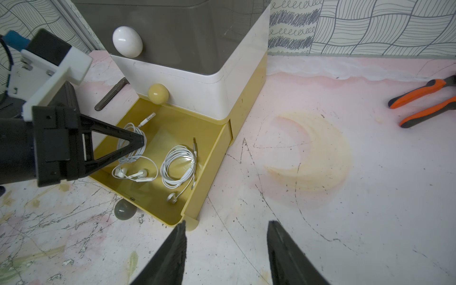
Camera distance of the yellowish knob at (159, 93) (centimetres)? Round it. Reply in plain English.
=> The yellowish knob at (159, 93) lies at roughly 23 cm from the camera.
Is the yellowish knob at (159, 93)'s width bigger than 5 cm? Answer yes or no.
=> No
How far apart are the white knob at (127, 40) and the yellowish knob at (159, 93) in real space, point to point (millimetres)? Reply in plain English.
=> The real-world distance between the white knob at (127, 40) and the yellowish knob at (159, 93) is approximately 68 mm.
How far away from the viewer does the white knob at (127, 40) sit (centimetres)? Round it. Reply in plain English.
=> In this image, the depth of the white knob at (127, 40) is roughly 17 cm.
